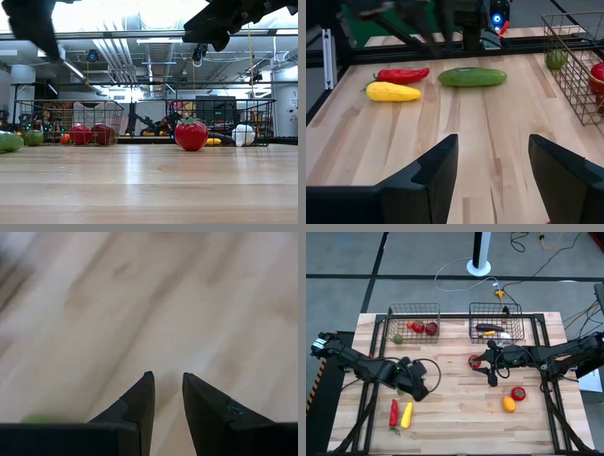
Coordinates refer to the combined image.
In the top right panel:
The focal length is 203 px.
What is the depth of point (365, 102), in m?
0.463
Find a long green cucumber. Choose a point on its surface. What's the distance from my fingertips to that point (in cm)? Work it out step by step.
Where the fingertips would meet: at (499, 145), depth ≈ 10.9 cm
Long green cucumber: at (472, 76), depth ≈ 47.2 cm
Ahead = object depth - fingertip depth = 47.2 - 10.9 = 36.3 cm
Right of the fingertips ≈ -2.8 cm
Down from the fingertips ≈ -9.8 cm
Straight-line distance = √(ahead² + right² + down²) = √(36.3² + (-2.8)² + (-9.8)²) = 37.7 cm
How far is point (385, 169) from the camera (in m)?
0.338
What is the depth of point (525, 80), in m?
0.508
